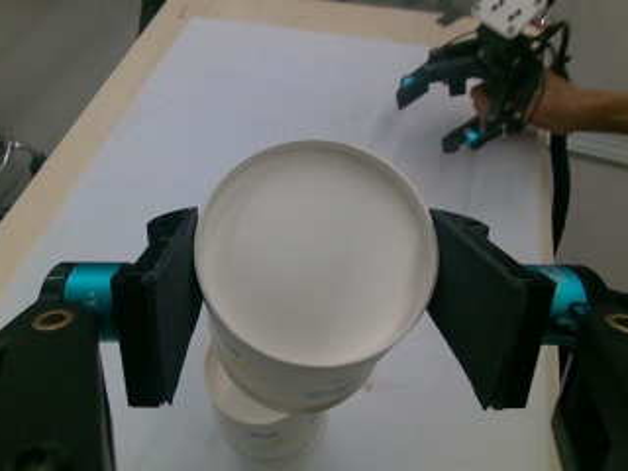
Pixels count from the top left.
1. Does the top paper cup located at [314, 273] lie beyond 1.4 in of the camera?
yes
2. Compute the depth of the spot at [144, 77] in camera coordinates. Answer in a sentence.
Relative to the camera, the spot at [144, 77] sits at a depth of 22.8 in.
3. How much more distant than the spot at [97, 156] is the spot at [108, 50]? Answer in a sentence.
The spot at [108, 50] sits deeper in the scene than the spot at [97, 156], by 42.8 in.
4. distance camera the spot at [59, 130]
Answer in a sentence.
In this image, the depth of the spot at [59, 130] is roughly 53.0 in.
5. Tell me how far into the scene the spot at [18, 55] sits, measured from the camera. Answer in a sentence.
In this image, the depth of the spot at [18, 55] is roughly 61.3 in.
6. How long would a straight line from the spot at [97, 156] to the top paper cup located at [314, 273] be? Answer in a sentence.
The distance from the spot at [97, 156] to the top paper cup located at [314, 273] is 19.5 in.
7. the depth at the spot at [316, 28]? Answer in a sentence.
The camera is separated from the spot at [316, 28] by 25.4 in.
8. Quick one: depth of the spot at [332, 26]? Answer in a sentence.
Relative to the camera, the spot at [332, 26] sits at a depth of 25.6 in.
